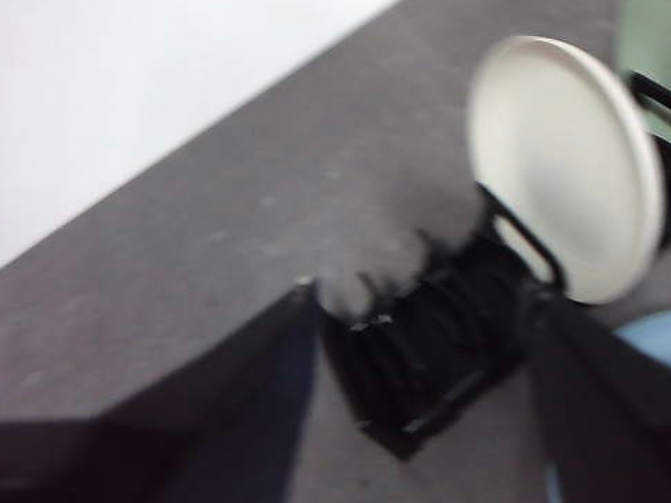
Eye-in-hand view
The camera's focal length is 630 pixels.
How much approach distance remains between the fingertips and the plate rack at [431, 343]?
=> 312 millimetres.
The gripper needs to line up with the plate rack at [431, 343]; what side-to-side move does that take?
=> Right 9 millimetres.
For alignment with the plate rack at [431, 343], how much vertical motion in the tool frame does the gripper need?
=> Down 237 millimetres.
